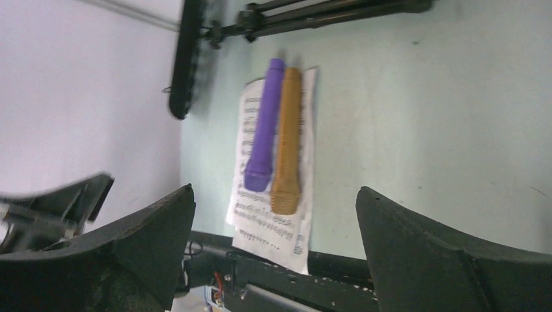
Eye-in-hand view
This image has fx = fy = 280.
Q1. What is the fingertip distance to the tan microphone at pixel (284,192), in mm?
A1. 275

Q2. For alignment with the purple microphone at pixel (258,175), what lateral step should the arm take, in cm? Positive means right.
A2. -3.3

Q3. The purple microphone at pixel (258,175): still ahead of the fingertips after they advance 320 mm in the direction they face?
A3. no

